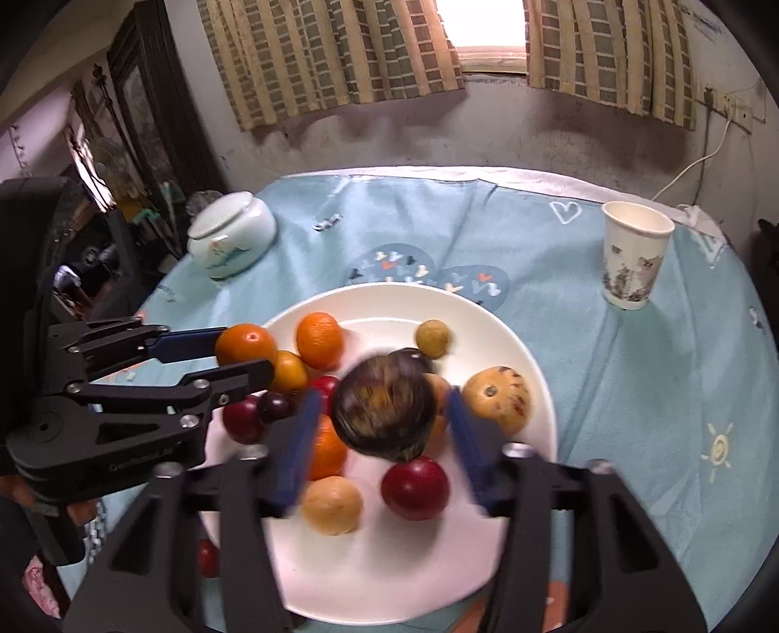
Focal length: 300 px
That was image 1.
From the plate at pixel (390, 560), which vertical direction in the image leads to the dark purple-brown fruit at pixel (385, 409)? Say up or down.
up
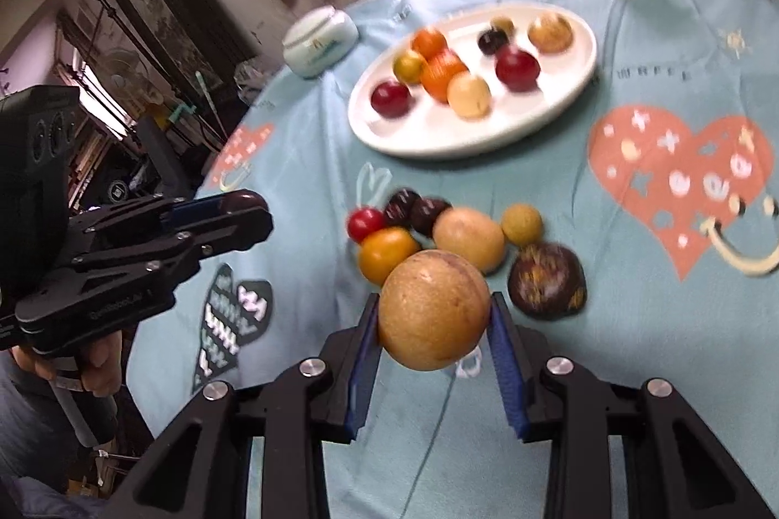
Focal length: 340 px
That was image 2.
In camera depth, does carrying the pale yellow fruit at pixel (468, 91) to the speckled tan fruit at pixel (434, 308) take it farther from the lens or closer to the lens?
closer
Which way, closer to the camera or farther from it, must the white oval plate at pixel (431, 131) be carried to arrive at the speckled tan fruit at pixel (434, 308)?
closer
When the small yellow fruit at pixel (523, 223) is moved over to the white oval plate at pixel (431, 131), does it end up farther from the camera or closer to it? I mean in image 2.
farther
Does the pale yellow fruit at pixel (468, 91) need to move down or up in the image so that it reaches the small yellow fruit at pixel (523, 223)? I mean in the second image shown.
down
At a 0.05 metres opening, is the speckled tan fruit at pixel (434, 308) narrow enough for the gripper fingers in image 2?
yes
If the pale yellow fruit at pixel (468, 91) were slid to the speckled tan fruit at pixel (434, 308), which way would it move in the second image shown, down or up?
down
